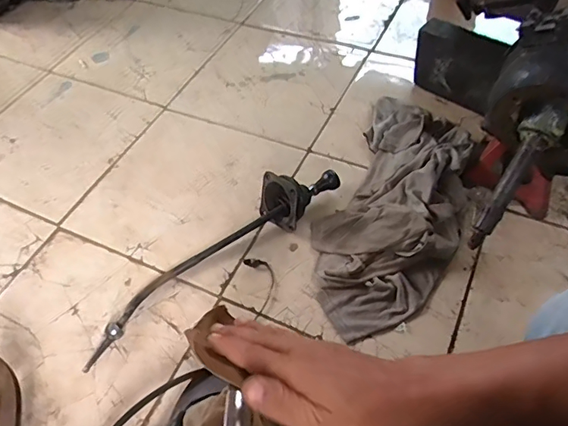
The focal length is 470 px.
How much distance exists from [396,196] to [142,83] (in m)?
0.72

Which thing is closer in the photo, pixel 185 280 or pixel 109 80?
pixel 185 280

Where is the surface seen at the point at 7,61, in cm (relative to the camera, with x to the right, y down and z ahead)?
(-75.8, -41.7, 128.7)

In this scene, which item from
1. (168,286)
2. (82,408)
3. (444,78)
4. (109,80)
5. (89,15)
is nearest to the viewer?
(82,408)

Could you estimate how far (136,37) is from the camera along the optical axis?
52.02 inches

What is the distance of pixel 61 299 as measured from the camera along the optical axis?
896mm

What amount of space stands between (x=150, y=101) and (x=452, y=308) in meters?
0.85

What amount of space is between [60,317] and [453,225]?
2.495 ft

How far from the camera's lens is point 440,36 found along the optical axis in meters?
1.02

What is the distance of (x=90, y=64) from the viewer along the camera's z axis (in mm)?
1272

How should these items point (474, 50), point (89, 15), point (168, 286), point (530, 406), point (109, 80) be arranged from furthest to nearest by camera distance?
point (89, 15) → point (109, 80) → point (474, 50) → point (168, 286) → point (530, 406)

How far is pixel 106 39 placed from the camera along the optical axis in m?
1.32

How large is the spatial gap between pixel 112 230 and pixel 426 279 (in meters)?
0.63

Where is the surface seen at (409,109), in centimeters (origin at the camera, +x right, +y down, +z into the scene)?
(29.0, -24.0, 110.4)

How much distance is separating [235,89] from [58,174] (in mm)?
469

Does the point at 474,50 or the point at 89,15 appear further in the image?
the point at 89,15

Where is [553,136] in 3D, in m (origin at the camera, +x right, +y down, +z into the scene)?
(0.362, -0.104, 0.644)

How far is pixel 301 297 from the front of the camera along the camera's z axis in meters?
0.86

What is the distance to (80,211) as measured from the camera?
101.0 centimetres

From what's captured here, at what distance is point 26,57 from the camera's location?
129.6cm

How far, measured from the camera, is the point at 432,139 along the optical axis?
1.00 meters

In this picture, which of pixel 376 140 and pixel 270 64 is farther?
pixel 270 64

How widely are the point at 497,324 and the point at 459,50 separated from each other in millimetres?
575
